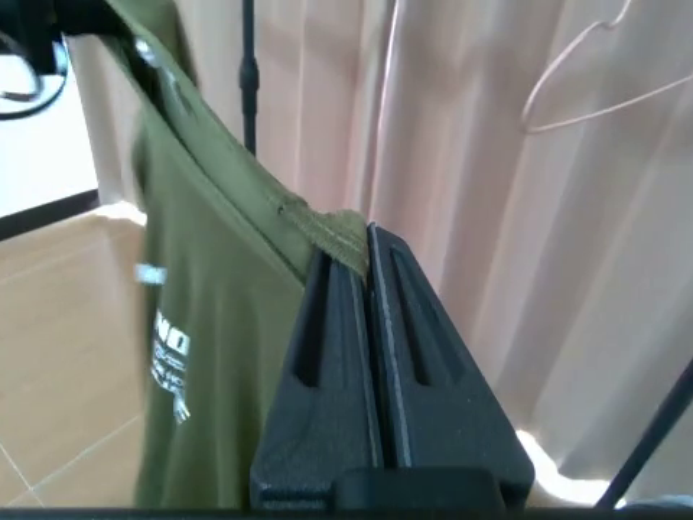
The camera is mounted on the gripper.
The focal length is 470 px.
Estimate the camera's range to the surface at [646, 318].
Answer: 85.7 cm
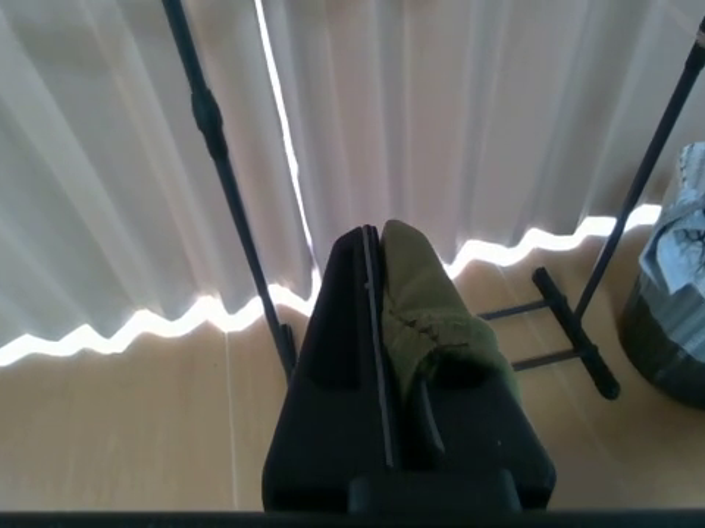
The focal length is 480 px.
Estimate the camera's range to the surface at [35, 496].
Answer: 107.8 cm
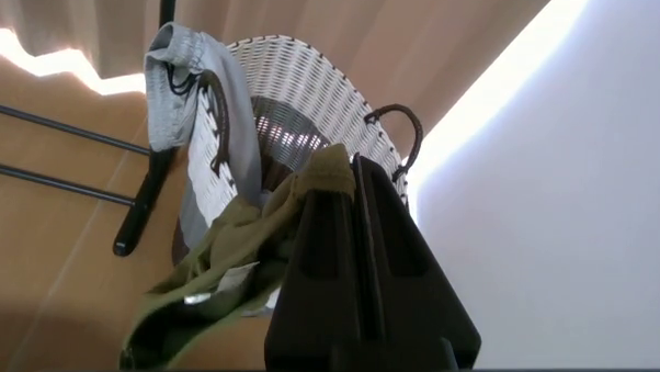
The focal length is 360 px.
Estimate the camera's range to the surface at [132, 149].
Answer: 82.6 cm
